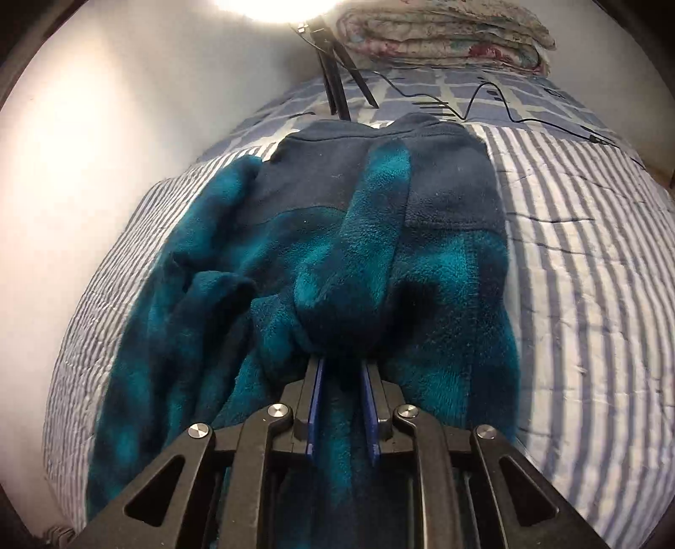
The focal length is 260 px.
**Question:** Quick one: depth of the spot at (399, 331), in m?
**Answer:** Its depth is about 0.11 m.

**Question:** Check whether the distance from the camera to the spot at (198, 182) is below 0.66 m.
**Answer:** Yes.

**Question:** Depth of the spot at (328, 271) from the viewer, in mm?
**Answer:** I'd estimate 108 mm.

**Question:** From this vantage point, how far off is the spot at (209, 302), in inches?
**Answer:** That's 6 in.

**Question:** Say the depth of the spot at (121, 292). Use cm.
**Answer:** Around 28 cm.

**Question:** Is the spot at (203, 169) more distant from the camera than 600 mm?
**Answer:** No.

